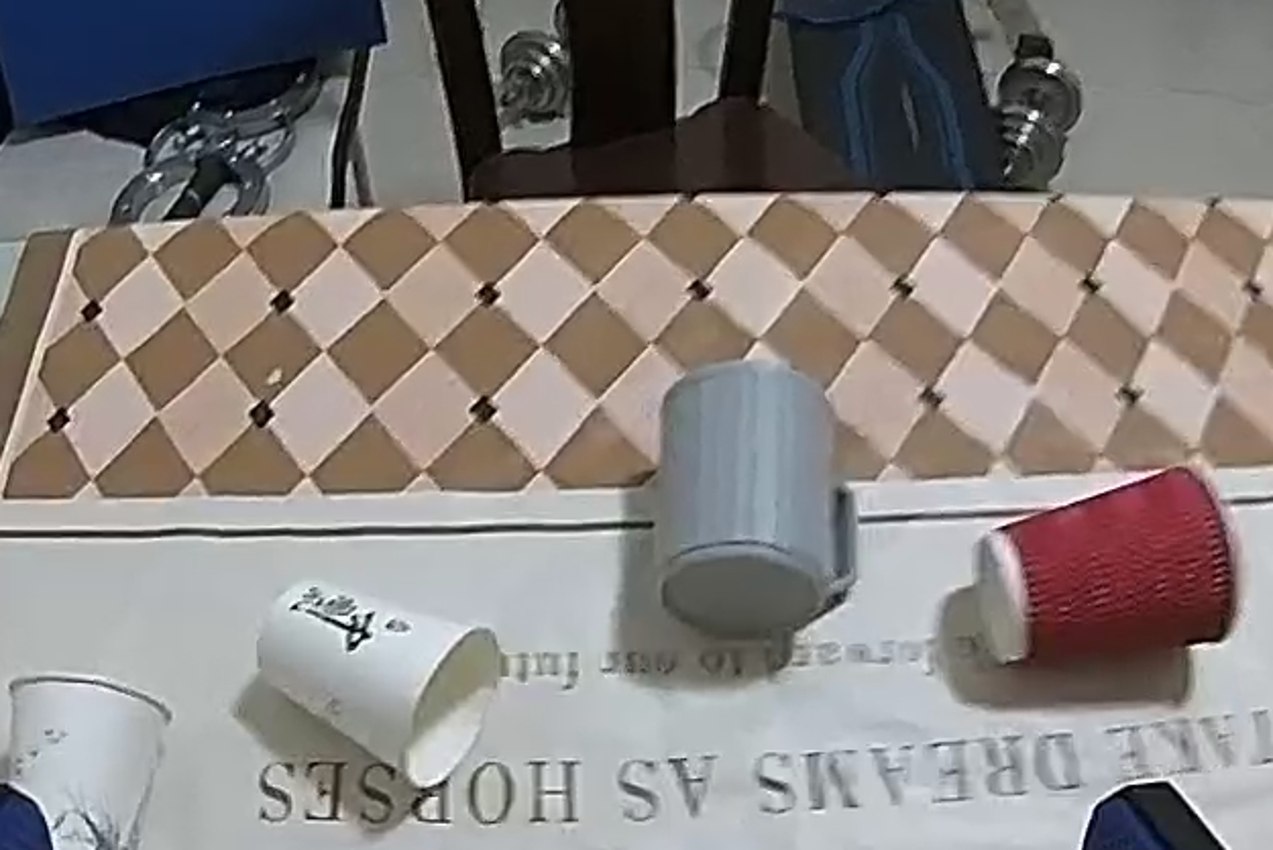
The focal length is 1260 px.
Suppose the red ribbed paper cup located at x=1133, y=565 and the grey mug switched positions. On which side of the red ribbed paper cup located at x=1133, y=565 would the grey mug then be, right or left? right
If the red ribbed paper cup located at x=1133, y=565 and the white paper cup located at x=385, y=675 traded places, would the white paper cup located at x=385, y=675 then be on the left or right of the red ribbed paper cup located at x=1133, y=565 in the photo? right
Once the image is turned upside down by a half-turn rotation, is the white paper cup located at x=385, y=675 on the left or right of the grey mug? right
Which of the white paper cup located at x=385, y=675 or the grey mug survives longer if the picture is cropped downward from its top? the white paper cup
